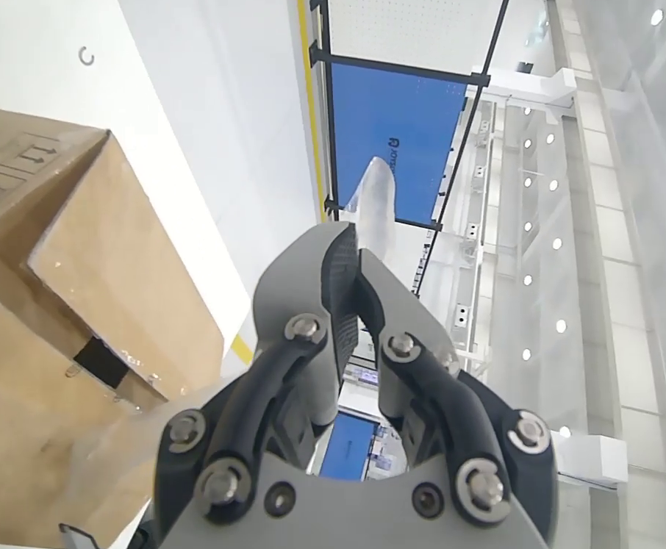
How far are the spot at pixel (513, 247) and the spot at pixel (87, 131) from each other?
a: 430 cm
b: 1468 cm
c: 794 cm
c
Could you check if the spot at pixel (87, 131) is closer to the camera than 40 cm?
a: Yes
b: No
a
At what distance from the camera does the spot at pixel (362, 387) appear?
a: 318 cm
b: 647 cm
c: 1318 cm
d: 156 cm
b
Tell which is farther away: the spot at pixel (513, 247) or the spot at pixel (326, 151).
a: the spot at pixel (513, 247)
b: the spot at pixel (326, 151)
a
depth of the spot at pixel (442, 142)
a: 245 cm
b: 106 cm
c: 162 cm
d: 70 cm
a
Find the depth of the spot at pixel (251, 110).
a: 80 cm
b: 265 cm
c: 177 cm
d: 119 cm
c
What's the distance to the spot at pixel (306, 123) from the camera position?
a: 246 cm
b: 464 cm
a
